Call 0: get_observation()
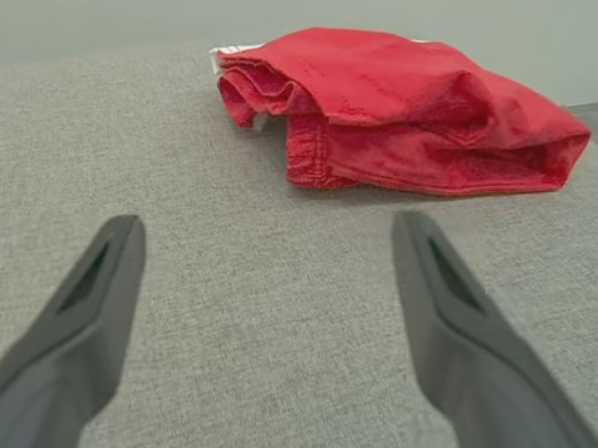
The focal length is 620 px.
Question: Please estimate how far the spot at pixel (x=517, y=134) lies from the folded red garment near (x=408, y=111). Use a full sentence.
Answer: The distance of the spot at pixel (x=517, y=134) from the folded red garment near (x=408, y=111) is about 5.7 cm.

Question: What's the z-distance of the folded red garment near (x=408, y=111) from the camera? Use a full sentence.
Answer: The folded red garment near (x=408, y=111) sits 27.4 cm from the camera.

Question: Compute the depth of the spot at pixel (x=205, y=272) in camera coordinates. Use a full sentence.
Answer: In camera coordinates, the spot at pixel (x=205, y=272) has a depth of 25.6 cm.

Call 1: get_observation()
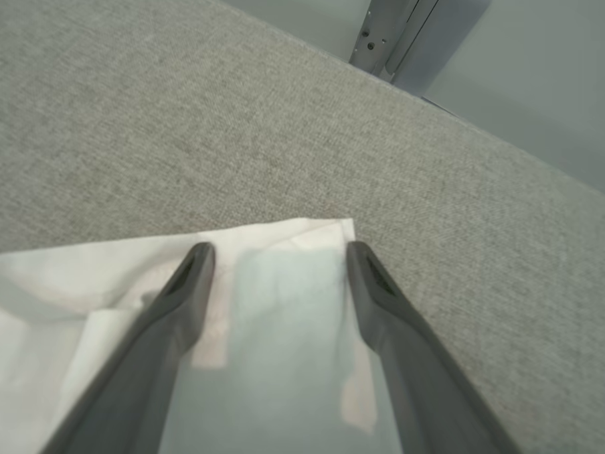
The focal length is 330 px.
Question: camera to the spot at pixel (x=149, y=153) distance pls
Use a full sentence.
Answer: Looking through the camera, the spot at pixel (x=149, y=153) is about 10.5 cm away.

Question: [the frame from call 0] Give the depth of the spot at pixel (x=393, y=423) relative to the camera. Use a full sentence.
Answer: In camera coordinates, the spot at pixel (x=393, y=423) has a depth of 21.2 cm.

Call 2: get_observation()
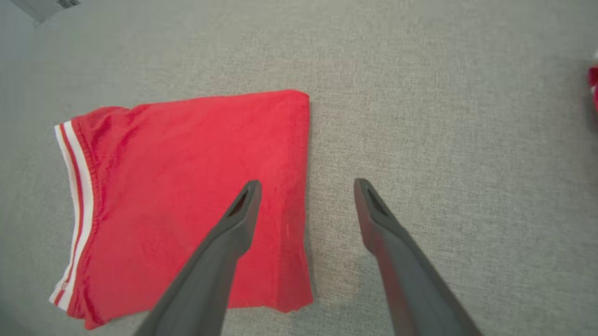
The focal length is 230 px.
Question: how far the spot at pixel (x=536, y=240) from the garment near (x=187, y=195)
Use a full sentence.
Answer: The real-world distance between the spot at pixel (x=536, y=240) and the garment near (x=187, y=195) is approximately 24.4 cm.

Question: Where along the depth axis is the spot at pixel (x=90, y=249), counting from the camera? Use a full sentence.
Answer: The spot at pixel (x=90, y=249) lies at roughly 18.7 cm from the camera.

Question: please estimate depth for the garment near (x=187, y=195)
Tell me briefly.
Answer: The depth of the garment near (x=187, y=195) is 17.8 cm.

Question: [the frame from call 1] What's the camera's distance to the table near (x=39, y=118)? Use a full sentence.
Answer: From the lens, the table near (x=39, y=118) is about 10.0 cm away.

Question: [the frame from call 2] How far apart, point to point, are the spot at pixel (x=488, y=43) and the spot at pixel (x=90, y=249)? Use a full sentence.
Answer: The real-world distance between the spot at pixel (x=488, y=43) and the spot at pixel (x=90, y=249) is approximately 38.6 cm.

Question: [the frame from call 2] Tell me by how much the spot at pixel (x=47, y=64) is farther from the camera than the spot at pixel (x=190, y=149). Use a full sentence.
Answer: Taking the spot at pixel (x=190, y=149) as the reference, the spot at pixel (x=47, y=64) is farther away by 14.5 cm.

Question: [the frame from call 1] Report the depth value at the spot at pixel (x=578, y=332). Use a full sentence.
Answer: The camera sees the spot at pixel (x=578, y=332) at a depth of 11.8 cm.

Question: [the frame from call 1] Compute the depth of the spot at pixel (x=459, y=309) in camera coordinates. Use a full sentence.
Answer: The spot at pixel (x=459, y=309) has a depth from the camera of 11.1 cm.

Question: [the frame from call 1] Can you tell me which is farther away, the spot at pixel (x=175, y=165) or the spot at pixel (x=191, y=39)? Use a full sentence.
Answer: Seen from the camera, of the spot at pixel (x=175, y=165) and the spot at pixel (x=191, y=39) the further one is the spot at pixel (x=191, y=39).

